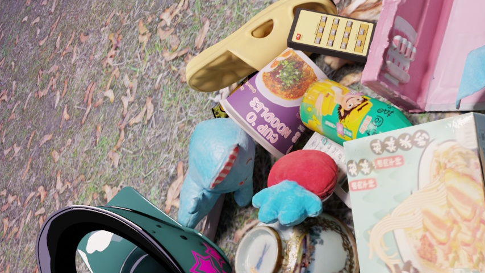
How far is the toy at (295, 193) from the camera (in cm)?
61.3
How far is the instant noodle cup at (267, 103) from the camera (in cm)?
70.4
